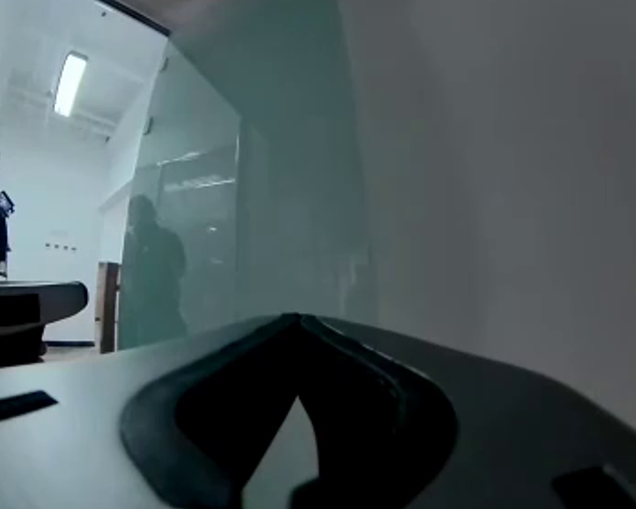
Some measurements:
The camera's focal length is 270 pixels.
Q1. Find the distance between pixel x=106, y=124 and the camera. Round it. Use a full sentence.
A1. The camera sees pixel x=106, y=124 at a depth of 3.2 meters.

Q2. Find the distance between pixel x=128, y=57 and the camera. Round it. Use a full sentence.
A2. The camera sees pixel x=128, y=57 at a depth of 2.2 meters.

Q3. Find the distance between pixel x=447, y=177 and the camera. Round it. Use a full sentence.
A3. The camera sees pixel x=447, y=177 at a depth of 0.5 meters.

Q4. Find the distance between pixel x=447, y=99 and the camera. Round it. Use a full sentence.
A4. The camera sees pixel x=447, y=99 at a depth of 0.5 meters.

